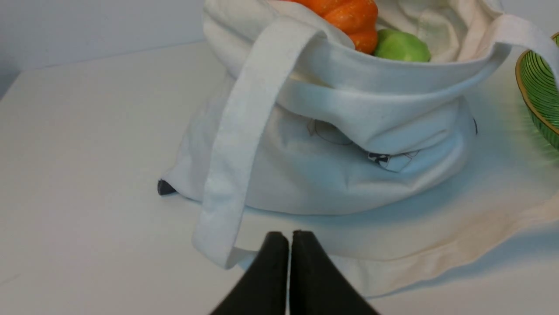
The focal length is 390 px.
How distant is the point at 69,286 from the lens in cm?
27.9

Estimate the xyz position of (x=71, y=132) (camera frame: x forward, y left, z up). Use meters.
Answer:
(0.419, 0.222, 0.031)

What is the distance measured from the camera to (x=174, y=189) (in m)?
0.336

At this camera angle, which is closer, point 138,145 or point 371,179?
point 371,179

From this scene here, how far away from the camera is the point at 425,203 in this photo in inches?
12.08

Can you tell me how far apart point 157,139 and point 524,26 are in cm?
31.9

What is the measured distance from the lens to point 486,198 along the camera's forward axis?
305 millimetres

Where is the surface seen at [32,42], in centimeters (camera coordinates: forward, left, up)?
(51.8, 32.6, 15.7)

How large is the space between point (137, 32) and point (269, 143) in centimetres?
36.4

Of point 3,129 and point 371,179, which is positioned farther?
point 3,129

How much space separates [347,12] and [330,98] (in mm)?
78

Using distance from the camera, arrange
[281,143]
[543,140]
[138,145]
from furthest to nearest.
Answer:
[138,145], [543,140], [281,143]

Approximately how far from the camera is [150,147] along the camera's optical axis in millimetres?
390

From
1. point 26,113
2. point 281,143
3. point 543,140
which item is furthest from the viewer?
point 26,113

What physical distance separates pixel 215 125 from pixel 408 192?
144 mm

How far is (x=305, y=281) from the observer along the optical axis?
86 mm

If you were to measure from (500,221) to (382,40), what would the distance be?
15.7 centimetres

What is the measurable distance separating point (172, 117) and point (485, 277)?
32.5 centimetres

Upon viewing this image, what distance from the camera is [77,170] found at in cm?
37.3

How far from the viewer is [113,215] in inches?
12.82

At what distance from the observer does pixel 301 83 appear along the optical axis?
211 millimetres

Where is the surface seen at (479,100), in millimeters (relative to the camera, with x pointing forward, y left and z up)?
(398, -199, 62)

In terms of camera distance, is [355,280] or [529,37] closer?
[529,37]
